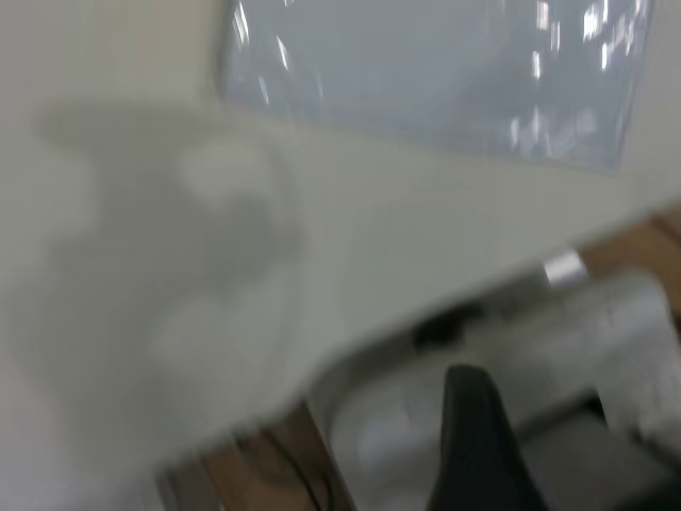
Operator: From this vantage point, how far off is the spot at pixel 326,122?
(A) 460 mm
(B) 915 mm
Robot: (A) 460 mm
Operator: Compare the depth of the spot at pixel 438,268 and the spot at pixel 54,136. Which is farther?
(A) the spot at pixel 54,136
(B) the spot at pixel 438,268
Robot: (B) the spot at pixel 438,268
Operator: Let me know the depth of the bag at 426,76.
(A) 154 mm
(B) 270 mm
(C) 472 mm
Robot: (C) 472 mm
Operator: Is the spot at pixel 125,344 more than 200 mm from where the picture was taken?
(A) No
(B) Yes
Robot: (B) Yes
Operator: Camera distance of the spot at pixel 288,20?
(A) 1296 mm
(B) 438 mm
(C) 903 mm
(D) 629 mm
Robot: (B) 438 mm
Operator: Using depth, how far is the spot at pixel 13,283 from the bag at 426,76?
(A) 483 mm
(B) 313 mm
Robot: (B) 313 mm
